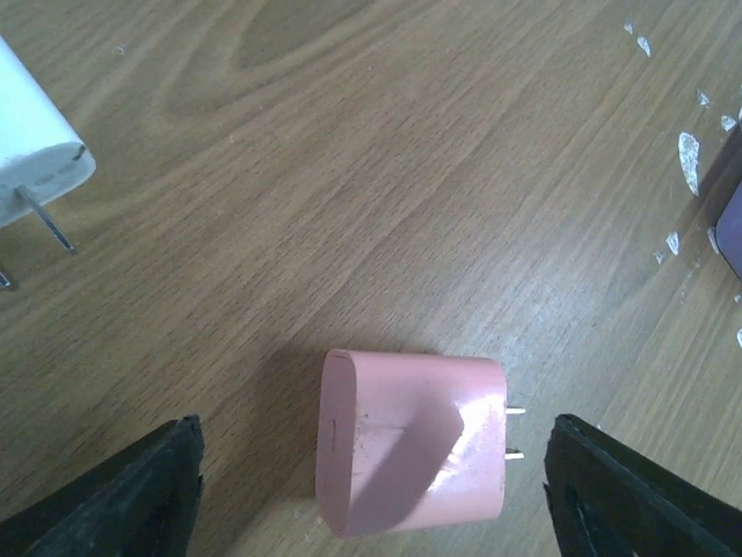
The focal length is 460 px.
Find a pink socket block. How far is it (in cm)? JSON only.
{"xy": [410, 441], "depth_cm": 10.4}
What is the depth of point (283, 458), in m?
0.120
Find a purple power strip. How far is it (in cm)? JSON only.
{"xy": [730, 223], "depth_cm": 19.0}
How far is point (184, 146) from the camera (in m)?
0.117
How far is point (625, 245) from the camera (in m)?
0.175
